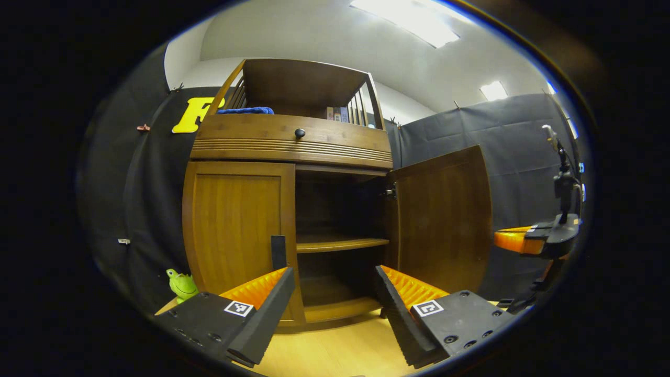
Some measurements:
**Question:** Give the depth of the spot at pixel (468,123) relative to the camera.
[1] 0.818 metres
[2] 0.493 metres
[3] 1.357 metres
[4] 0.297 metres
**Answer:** [1]

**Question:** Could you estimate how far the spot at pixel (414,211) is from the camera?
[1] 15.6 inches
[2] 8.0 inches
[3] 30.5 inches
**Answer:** [1]

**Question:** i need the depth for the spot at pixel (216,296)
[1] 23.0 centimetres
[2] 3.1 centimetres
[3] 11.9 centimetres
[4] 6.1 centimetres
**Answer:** [4]

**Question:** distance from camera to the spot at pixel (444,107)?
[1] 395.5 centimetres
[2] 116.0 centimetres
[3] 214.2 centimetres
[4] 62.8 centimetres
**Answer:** [3]

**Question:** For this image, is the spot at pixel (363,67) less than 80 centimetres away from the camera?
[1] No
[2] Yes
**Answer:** [1]

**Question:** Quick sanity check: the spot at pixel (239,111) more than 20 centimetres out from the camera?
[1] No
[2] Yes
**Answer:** [2]

